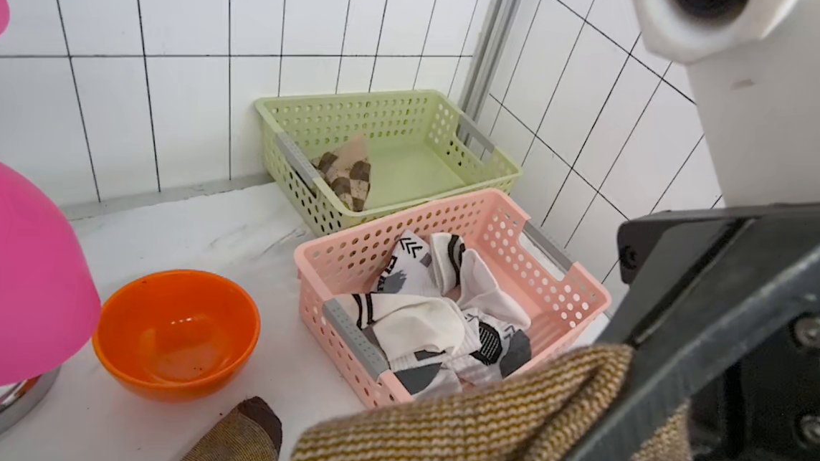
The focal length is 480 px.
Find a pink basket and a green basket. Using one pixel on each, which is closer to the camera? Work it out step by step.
Pink basket: pixel (340, 264), depth ~ 49.3 cm
Green basket: pixel (431, 153), depth ~ 77.5 cm
Depths: 49.3 < 77.5
Closer to the camera: pink basket
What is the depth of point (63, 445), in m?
0.345
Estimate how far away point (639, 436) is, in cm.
8.2
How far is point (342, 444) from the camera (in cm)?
7.7
